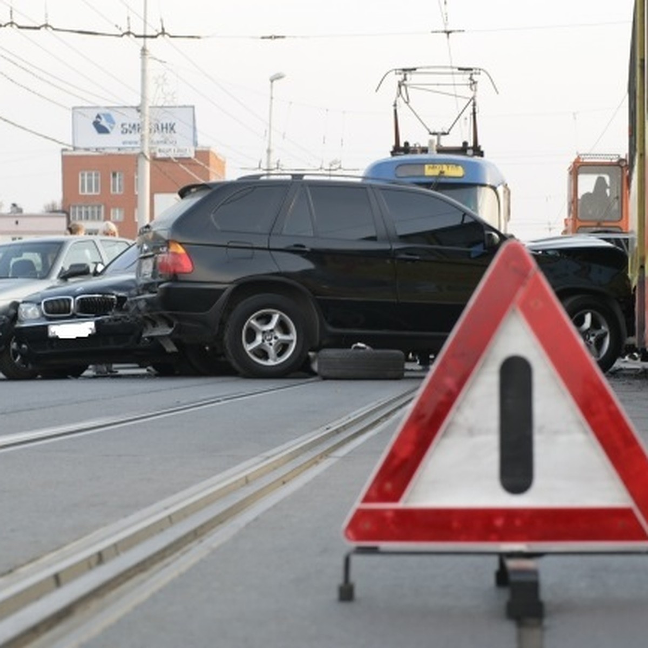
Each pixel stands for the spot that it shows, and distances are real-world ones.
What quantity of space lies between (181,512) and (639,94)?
7622 millimetres

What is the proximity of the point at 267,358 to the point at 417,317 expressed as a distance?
4.78 ft

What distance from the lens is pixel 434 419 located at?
405 cm

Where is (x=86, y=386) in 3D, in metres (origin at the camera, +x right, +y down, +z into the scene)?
(-2.04, 0.54, 13.30)

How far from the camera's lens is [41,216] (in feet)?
181

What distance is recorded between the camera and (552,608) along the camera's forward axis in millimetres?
4031

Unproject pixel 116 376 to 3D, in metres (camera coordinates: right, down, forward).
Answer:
(-2.23, 0.56, 16.58)

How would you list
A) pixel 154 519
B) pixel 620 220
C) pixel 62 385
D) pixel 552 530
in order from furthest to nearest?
pixel 620 220, pixel 62 385, pixel 154 519, pixel 552 530

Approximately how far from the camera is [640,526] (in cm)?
398

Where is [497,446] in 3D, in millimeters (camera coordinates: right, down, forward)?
(453, 320, 4047)

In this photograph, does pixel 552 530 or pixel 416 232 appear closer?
pixel 552 530

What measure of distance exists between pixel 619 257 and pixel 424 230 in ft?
6.65

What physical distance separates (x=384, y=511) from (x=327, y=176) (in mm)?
11229

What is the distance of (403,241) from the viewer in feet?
48.1

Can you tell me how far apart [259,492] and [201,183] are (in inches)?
369

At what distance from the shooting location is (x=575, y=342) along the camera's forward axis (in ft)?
13.4

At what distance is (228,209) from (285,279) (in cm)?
90

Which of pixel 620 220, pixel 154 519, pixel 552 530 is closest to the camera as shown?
pixel 552 530

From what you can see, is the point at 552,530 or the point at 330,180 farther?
the point at 330,180

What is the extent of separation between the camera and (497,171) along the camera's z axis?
23.5 meters

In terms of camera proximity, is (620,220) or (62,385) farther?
(620,220)

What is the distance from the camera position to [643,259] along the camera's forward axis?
1180 cm

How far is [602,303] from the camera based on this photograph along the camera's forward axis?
595 inches
